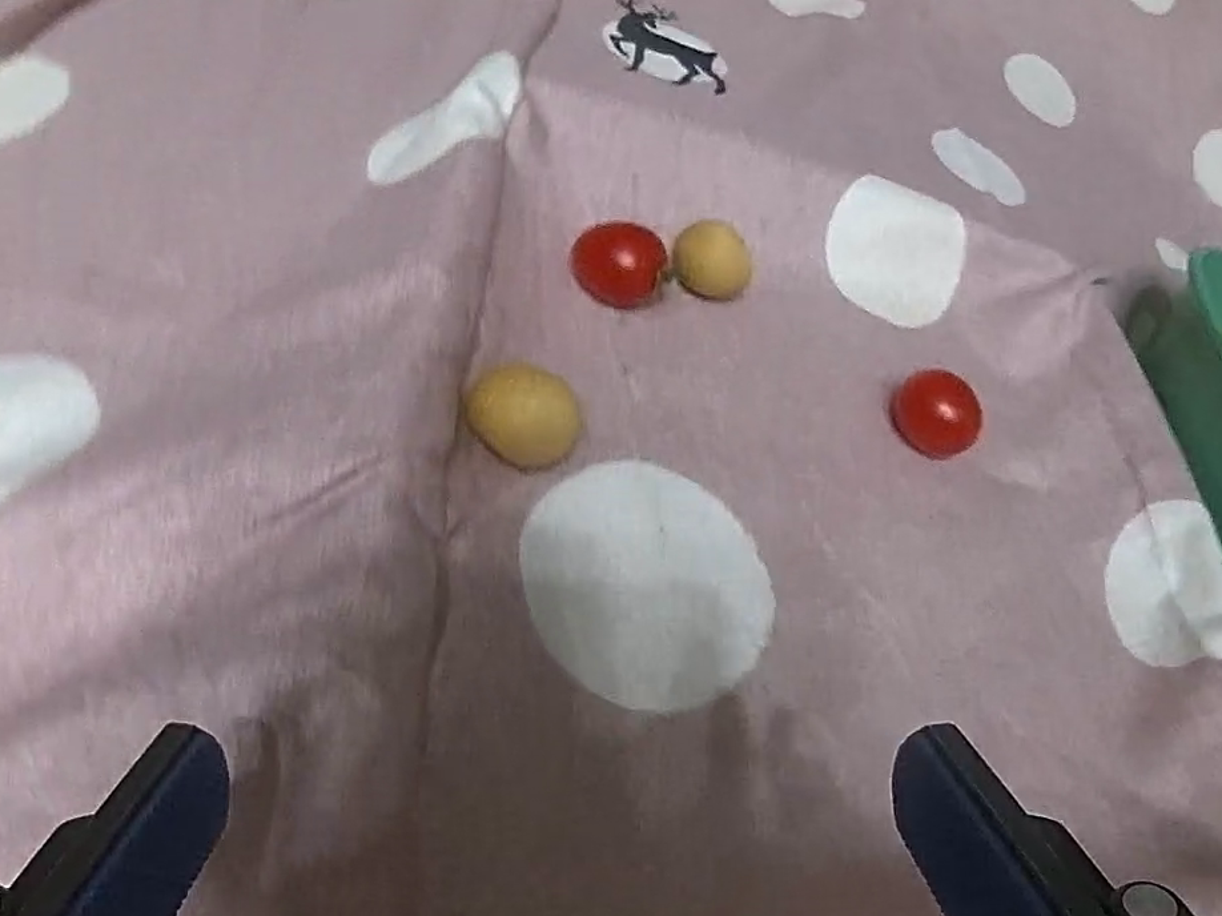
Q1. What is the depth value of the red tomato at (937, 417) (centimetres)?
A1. About 24.6 centimetres

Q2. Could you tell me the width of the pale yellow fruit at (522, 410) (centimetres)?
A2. About 3.0 centimetres

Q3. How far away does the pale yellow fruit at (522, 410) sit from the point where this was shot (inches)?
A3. About 7.8 inches

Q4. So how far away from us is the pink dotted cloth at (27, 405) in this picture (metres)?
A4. About 0.181 metres

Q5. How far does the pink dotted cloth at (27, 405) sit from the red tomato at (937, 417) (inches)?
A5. About 10.6 inches

